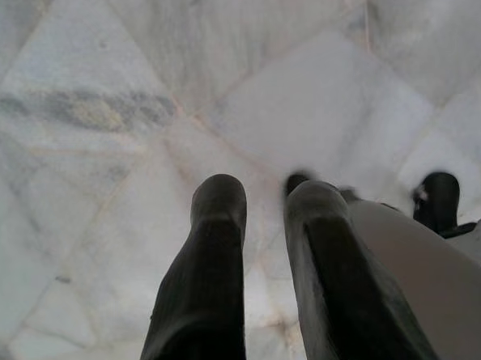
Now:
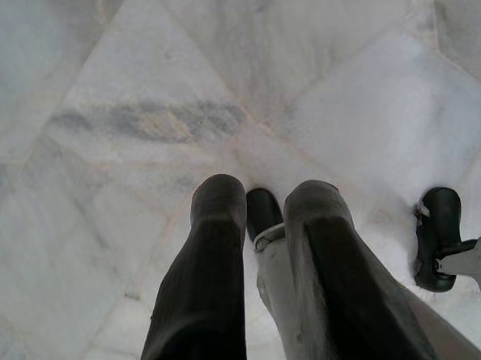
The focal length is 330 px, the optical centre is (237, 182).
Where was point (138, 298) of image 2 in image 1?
[69, 281]
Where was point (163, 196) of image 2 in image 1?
[95, 183]
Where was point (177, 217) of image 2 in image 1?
[108, 204]
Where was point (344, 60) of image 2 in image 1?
[276, 56]
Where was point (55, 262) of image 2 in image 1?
out of view
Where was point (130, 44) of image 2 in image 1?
[67, 32]
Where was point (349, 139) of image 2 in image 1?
[277, 135]
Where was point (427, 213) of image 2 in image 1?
moved
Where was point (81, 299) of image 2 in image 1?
[14, 281]
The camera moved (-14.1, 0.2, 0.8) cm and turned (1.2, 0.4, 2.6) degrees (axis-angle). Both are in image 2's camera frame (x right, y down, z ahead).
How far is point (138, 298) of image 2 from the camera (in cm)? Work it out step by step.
Match in image 1: (69, 281)
Lens distortion: small
Corrected for the turn = (69, 281) rotated by (-1.2, -0.4, -2.6) degrees = (70, 297)
Disparity in x = 70 - 138 = -68 px
Pixels from centre = 70 - 237 = -167 px
Depth = (focal length · move right - pixels from centre · move ahead) / disparity = (330 · (-14.1) - (-167) · 0.8) / (-68) = (-4653 - (-133.6)) / (-68) = -4519.4 / (-68) = 66.5 cm
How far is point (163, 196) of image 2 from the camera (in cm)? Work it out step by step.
Match in image 1: (95, 183)
Lens distortion: small
Corrected for the turn = (95, 183) rotated by (-1.2, -0.4, -2.6) degrees = (93, 196)
Disparity in x = 93 - 163 = -70 px
Pixels from centre = 93 - 237 = -144 px
Depth = (focal length · move right - pixels from centre · move ahead) / disparity = (330 · (-14.1) - (-144) · 0.8) / (-70) = (-4653 - (-115.2)) / (-70) = -4537.8 / (-70) = 64.8 cm
